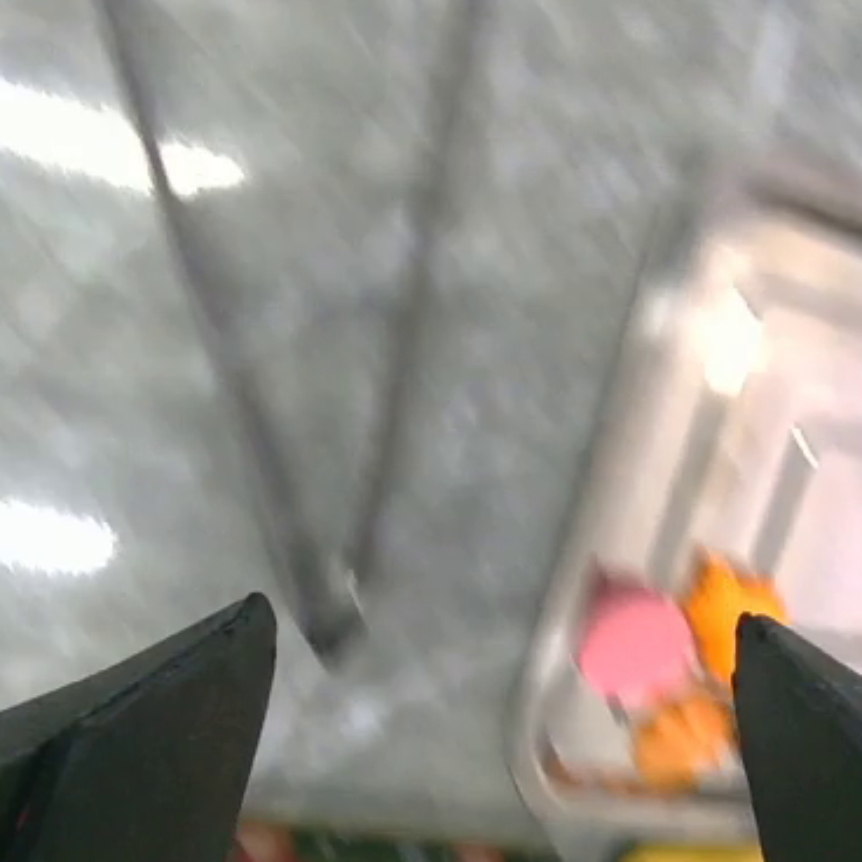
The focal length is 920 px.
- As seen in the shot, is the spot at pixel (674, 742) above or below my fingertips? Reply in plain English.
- In the shot, the spot at pixel (674, 742) is below the fingertips.
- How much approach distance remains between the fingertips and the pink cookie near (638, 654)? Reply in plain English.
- In the pointing direction, the distance still to close between the jaws and the pink cookie near (638, 654) is 9.8 centimetres.
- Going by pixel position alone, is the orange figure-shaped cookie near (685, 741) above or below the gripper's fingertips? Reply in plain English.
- In the photo, the orange figure-shaped cookie near (685, 741) is below the gripper's fingertips.
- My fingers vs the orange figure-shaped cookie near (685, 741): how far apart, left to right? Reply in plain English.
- To be in line with the orange figure-shaped cookie near (685, 741), the fingertips should slide 6.3 centimetres to the right.
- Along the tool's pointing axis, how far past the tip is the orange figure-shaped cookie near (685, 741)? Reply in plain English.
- The axial distance from the jaws to the orange figure-shaped cookie near (685, 741) is 8.2 centimetres.
